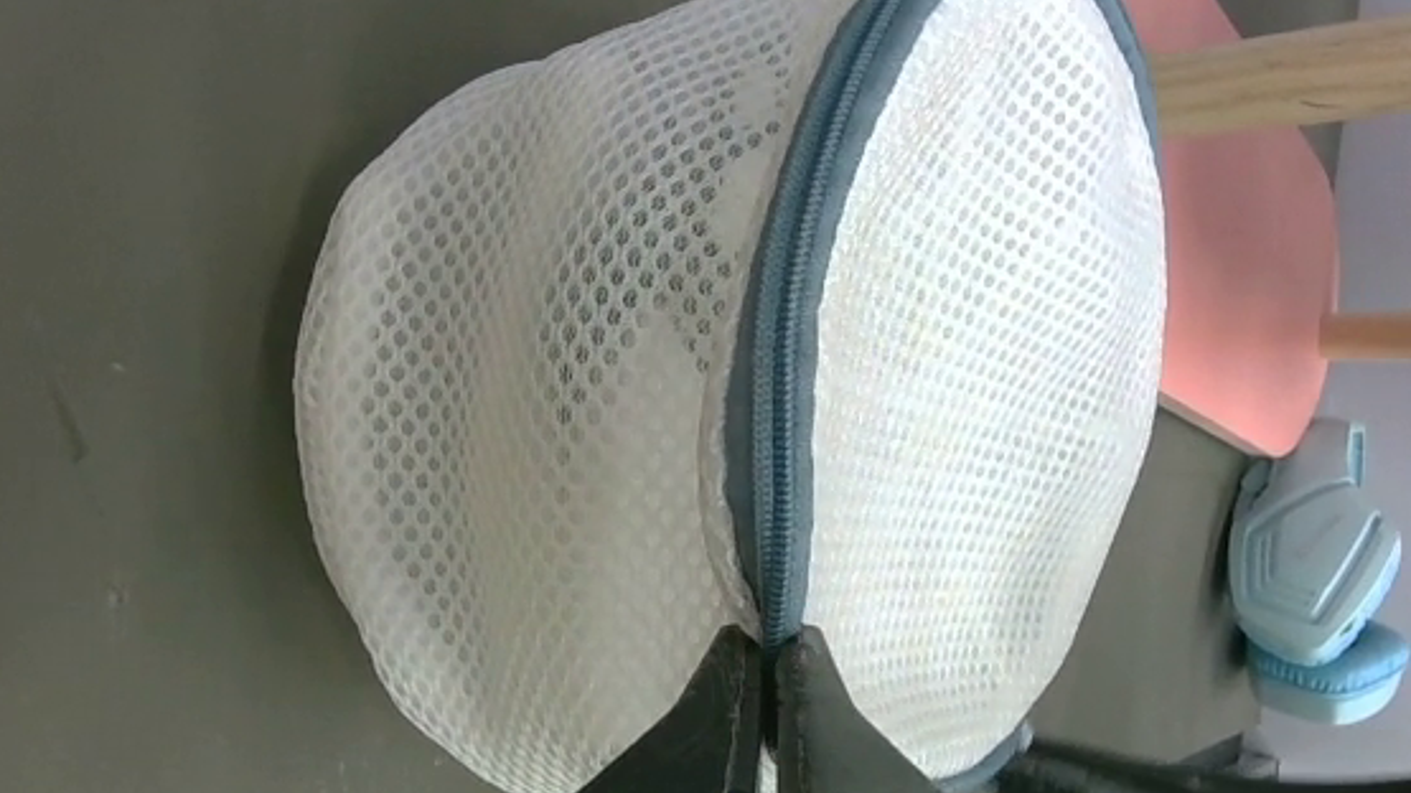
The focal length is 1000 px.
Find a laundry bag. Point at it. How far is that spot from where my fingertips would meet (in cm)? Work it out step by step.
Where the fingertips would meet: at (769, 650), depth ~ 14.9 cm
Laundry bag: at (746, 311), depth ~ 12.4 cm
Forward = object depth - fingertip depth = 12.4 - 14.9 = -2.5 cm
Right of the fingertips ~ -0.3 cm
Down from the fingertips ~ -4.6 cm
Straight-line distance = sqrt(forward**2 + right**2 + down**2) = sqrt((-2.5)**2 + (-0.3)**2 + (-4.6)**2) = 5.2 cm
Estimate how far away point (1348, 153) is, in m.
0.73
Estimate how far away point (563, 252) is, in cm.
14.1
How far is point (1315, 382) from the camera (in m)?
0.64
